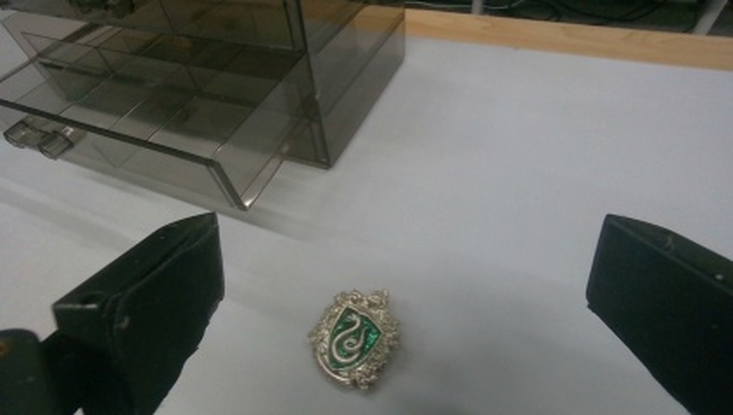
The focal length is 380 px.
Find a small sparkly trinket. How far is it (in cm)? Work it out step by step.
Location: (355, 336)
Edge pixels: (330, 376), (384, 292)
Apparent span = √((384 - 330)² + (376 - 292)²) = 100 px
Physical span ≈ 3.8 cm
Distance from the camera = focal length × physical span / apparent span = 380 × 3.8 / 100 = 14.4 cm
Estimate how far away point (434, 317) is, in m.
0.16
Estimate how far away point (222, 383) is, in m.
0.15
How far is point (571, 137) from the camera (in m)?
0.23
